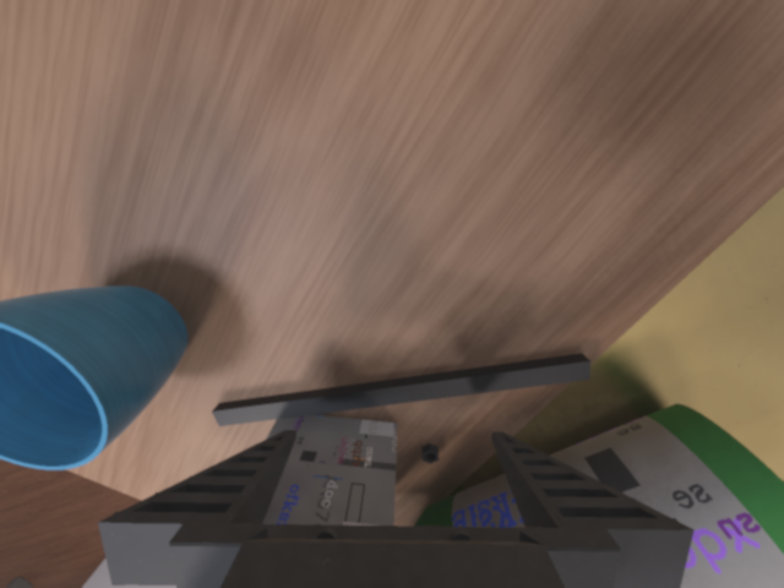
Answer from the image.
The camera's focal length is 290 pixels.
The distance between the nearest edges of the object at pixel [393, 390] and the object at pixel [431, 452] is 4cm.
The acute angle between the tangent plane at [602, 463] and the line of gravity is 9 deg.
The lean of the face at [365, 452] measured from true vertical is 0 deg.
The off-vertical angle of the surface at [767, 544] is 53 deg.
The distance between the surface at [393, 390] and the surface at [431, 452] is 5cm.
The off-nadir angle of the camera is 21 deg.
